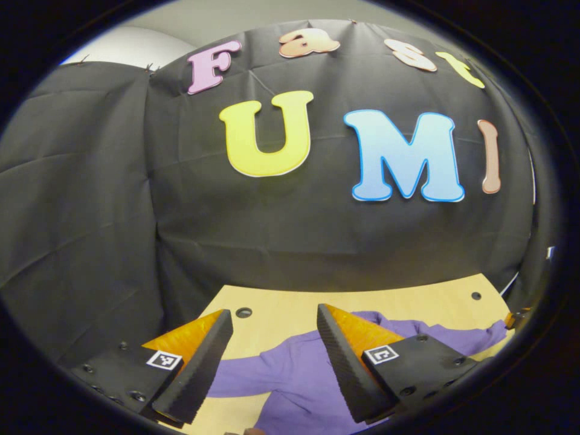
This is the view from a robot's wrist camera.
Question: The booth wall at x=306, y=229 is how far from the camera (millimetres)?
Answer: It's about 653mm away.

Question: How far does the booth wall at x=306, y=229 sit from the surface at x=400, y=252 (millimetres)?
Answer: About 351mm.

Question: The surface at x=174, y=180 or the surface at x=269, y=101: which one is farther away from the camera?
Answer: Farther: the surface at x=174, y=180

Question: I'd like the distance from the camera to the surface at x=313, y=122. Answer in millimetres.
Answer: Roughly 595mm.

Question: If I'm looking through this camera, how far away is the surface at x=405, y=257 (millimetres)?
Answer: Depth: 583mm.

Question: Has the surface at x=357, y=115 got more than 1000mm of space between it and the camera? True or false?
Answer: False.

